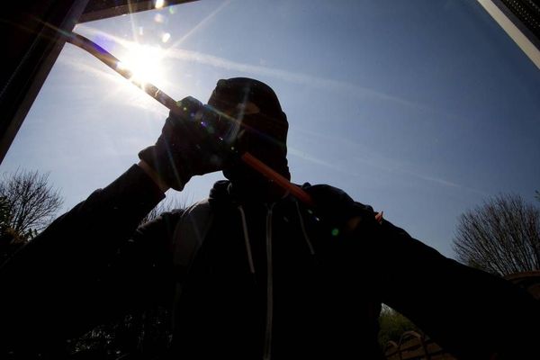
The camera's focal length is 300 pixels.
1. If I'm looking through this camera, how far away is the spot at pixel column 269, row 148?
About 729 millimeters.
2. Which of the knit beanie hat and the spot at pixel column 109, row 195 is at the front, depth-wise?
The spot at pixel column 109, row 195.
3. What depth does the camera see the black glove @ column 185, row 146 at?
About 547 millimeters.
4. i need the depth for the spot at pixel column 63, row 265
About 457 millimeters.
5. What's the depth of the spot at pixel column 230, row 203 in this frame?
About 735 millimeters.
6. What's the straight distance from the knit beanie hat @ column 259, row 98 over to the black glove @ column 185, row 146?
About 318 millimeters.
